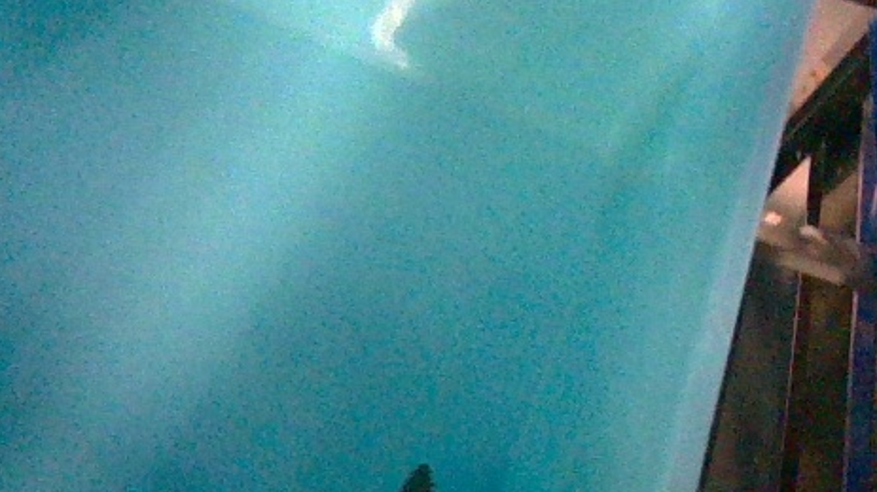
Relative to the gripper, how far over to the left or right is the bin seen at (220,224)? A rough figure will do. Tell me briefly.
Probably 3 inches to the left.
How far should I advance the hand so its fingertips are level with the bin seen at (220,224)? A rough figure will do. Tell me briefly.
3 inches ahead.
